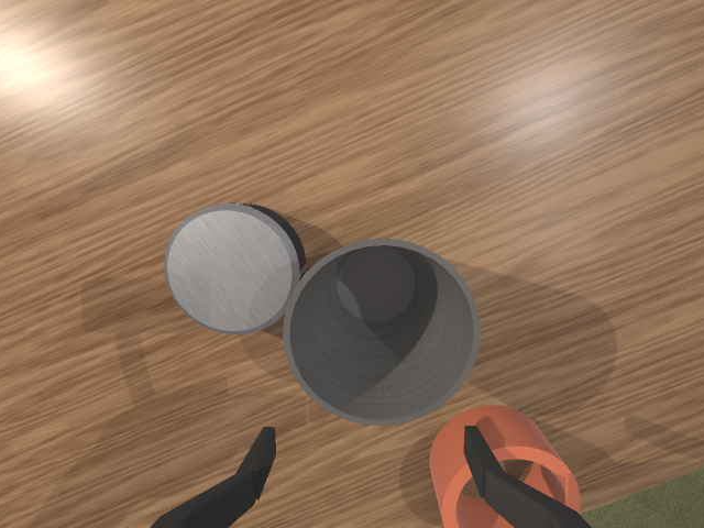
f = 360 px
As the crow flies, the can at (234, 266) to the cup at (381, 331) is 10.6 cm.
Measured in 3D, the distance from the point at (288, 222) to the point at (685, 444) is 36.4 cm.
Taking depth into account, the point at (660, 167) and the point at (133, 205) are 37.0 cm apart.
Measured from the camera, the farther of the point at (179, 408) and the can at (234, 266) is the point at (179, 408).
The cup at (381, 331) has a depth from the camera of 25.2 cm.
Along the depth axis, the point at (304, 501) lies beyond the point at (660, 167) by 5.9 cm.
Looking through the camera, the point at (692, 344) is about 26.4 cm away.
